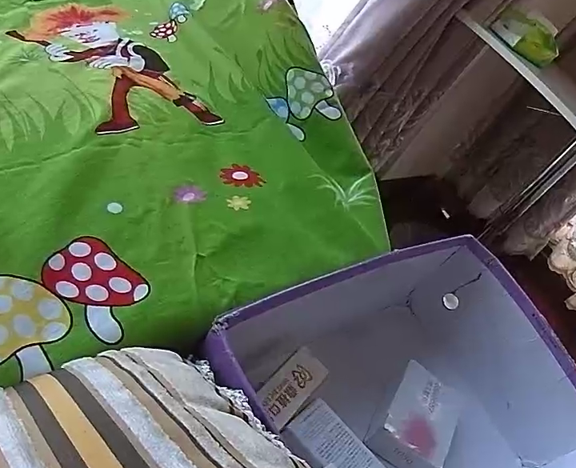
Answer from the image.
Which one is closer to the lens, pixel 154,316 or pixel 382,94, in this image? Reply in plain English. Closer: pixel 154,316
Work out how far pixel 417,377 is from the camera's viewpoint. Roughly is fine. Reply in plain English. That's 411 millimeters.
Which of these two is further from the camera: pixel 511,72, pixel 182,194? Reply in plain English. Pixel 511,72 is more distant.
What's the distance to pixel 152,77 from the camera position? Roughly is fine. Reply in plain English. I'd say 439 millimeters.
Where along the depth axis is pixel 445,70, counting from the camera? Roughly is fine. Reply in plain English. About 1183 millimeters.
